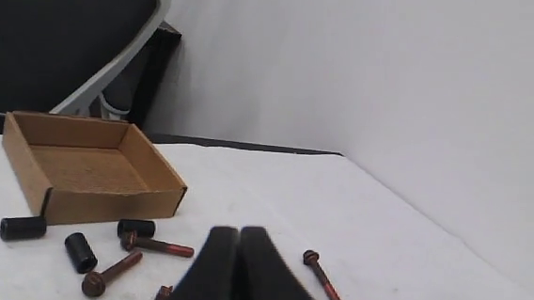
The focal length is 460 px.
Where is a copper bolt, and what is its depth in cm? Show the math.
Position in the image: (130, 240)
Opposite edges: (120, 240), (193, 248)
Size in pixels = √((193 − 120)² + (248 − 240)²) = 73 px
True size ≈ 7.5 cm
Distance from the camera = focal length × true size / size in pixels = 460 × 7.5 / 73 = 47.3 cm
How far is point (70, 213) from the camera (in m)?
0.434
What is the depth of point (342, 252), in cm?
60.5
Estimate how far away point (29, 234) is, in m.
0.399
